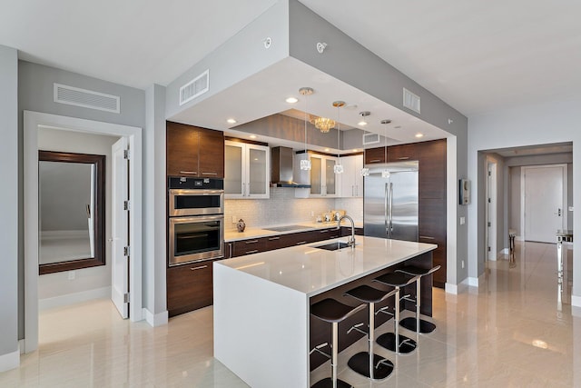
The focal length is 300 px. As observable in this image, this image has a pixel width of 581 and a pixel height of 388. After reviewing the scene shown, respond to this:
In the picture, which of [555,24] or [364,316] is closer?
[555,24]

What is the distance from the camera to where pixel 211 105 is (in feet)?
9.90

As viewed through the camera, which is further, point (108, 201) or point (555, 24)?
point (108, 201)

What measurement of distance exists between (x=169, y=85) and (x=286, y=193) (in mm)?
3021

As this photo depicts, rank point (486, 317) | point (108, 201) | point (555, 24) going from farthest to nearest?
point (108, 201)
point (486, 317)
point (555, 24)

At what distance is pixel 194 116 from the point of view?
344 cm

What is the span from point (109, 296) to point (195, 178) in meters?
2.37

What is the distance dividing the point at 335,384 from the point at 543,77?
3.84m

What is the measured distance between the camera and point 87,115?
10.5ft

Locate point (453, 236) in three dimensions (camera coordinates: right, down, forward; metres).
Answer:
(2.49, 0.65, 4.64)

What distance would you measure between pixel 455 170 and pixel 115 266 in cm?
508

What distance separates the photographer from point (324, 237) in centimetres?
568

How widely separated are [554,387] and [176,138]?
4.25 metres

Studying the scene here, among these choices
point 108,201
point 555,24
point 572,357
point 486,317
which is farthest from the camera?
point 108,201

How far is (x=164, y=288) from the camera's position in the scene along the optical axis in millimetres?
3586

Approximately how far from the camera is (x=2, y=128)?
2.58 meters

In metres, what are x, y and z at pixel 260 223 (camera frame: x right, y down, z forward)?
(-0.55, 0.54, 5.44)

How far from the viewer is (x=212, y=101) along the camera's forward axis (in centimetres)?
287

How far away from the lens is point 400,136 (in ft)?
15.1

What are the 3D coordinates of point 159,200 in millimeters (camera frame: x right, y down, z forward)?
(-1522, 74, 3520)

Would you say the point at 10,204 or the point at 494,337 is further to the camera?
the point at 494,337

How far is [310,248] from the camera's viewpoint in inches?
135

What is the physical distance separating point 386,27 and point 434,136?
2.77 m
